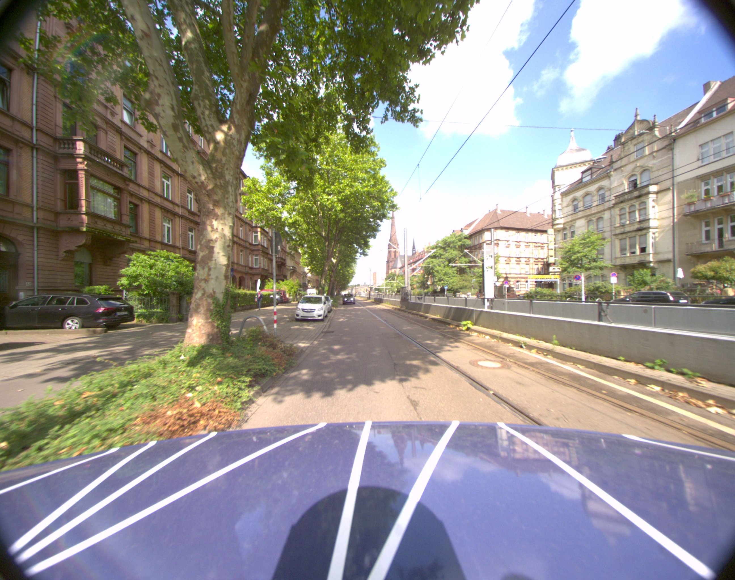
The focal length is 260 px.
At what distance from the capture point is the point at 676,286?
2500cm

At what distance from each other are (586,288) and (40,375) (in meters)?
37.6

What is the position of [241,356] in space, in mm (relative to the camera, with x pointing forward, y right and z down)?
(5227, -2582, 1283)

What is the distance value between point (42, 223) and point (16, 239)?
1.23 m

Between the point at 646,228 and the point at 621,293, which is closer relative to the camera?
the point at 621,293

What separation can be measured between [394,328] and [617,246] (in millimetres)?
32856

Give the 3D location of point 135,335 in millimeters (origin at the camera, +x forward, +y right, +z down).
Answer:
(9868, -8938, 1630)

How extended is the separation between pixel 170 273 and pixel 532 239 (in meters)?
67.4

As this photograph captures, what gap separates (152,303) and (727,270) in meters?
38.4

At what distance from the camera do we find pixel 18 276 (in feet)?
38.6

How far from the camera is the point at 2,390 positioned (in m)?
4.35

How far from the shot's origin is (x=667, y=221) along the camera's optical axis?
25569mm

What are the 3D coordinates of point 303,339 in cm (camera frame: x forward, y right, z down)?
(952, -240, 174)

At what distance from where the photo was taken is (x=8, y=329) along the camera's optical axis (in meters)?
9.31

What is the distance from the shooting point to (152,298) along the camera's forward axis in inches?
621

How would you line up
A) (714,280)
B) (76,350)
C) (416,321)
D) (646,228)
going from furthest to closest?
1. (646,228)
2. (714,280)
3. (416,321)
4. (76,350)

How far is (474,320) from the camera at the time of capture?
10.3 meters

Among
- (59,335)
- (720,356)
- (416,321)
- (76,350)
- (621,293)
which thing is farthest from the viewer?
(621,293)

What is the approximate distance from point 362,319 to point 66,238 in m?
15.8

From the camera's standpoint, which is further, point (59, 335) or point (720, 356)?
point (59, 335)

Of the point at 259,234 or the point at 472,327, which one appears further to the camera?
the point at 259,234

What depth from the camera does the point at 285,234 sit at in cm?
2913

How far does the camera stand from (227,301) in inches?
220
